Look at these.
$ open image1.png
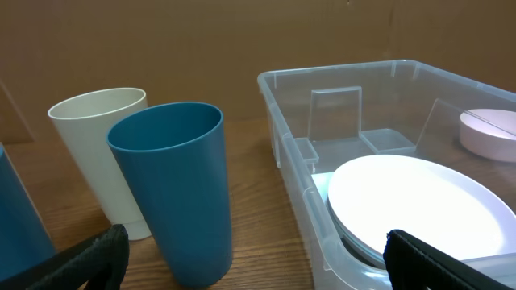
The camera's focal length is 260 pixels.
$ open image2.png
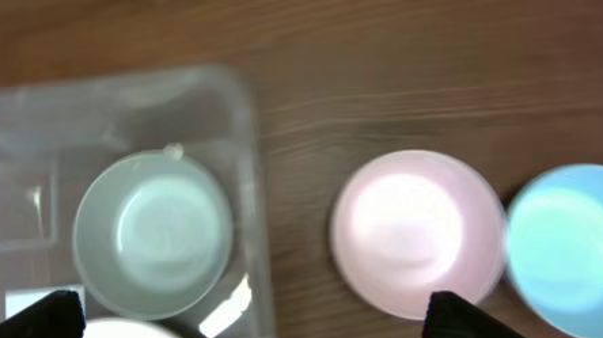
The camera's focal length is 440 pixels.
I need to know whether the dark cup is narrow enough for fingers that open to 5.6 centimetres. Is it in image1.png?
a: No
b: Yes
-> a
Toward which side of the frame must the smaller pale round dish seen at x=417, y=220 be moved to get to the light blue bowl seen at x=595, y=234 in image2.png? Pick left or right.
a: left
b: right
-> b
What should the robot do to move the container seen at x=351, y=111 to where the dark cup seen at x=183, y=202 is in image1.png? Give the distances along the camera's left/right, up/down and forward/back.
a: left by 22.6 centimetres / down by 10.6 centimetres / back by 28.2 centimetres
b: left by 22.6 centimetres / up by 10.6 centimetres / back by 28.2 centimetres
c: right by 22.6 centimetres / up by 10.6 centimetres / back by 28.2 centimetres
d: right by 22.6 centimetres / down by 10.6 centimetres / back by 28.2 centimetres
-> a
